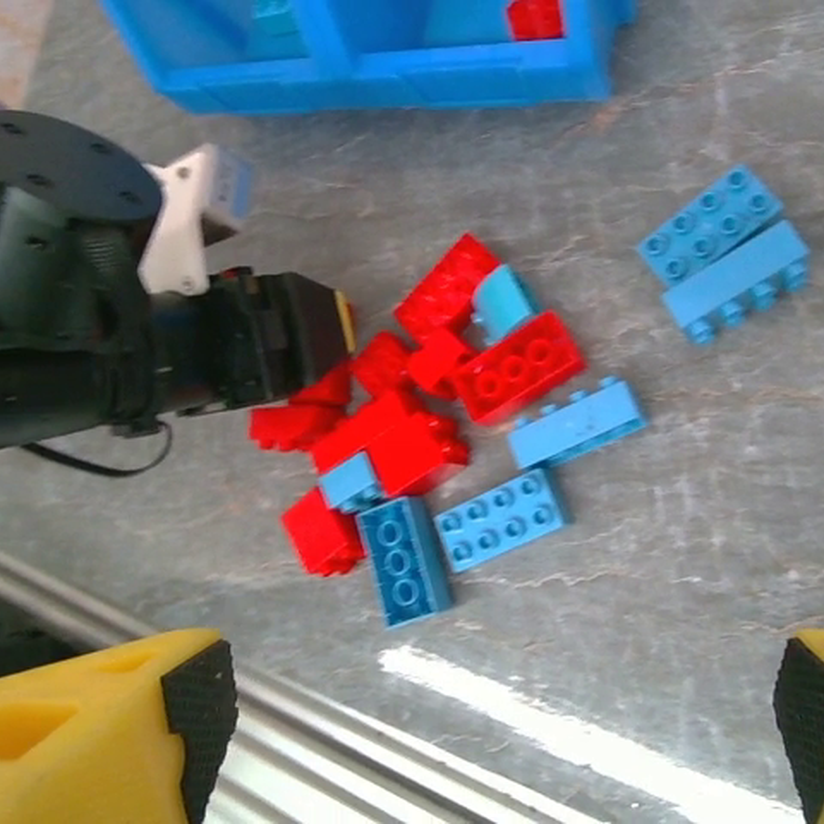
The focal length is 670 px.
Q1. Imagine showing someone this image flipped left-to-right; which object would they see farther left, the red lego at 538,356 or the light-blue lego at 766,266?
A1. the light-blue lego

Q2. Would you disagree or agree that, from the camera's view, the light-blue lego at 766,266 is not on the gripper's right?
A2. disagree

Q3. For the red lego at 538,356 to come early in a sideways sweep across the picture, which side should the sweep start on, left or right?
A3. right

